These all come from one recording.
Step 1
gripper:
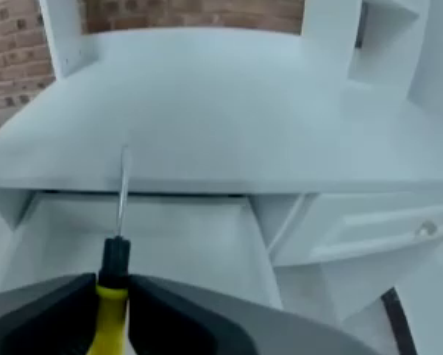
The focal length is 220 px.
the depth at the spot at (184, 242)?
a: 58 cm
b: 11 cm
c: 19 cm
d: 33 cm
d
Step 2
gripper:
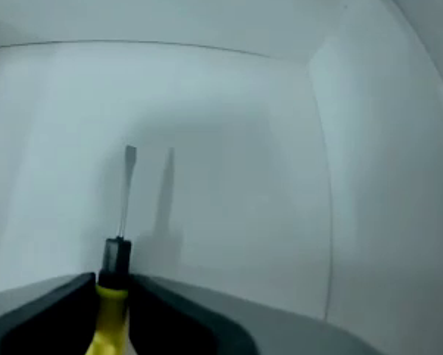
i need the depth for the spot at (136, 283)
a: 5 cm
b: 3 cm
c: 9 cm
c
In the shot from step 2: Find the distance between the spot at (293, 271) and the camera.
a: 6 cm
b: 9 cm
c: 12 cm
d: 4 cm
c
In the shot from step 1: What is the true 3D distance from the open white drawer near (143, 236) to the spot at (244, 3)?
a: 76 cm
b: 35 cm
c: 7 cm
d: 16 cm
a
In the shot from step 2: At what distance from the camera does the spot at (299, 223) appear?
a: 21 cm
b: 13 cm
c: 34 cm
b
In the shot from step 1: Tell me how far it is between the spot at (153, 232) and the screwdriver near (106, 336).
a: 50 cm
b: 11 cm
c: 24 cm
c
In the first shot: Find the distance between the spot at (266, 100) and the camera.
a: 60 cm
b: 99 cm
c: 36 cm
c
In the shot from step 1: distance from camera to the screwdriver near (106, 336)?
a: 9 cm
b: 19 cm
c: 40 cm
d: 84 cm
a
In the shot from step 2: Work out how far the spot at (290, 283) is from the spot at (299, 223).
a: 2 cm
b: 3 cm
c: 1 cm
b
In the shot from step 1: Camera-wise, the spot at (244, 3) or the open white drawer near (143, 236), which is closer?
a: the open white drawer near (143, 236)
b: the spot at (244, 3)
a
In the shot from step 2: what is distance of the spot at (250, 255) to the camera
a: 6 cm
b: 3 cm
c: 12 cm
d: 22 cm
c
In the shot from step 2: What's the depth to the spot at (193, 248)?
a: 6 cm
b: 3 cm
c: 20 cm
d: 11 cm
d
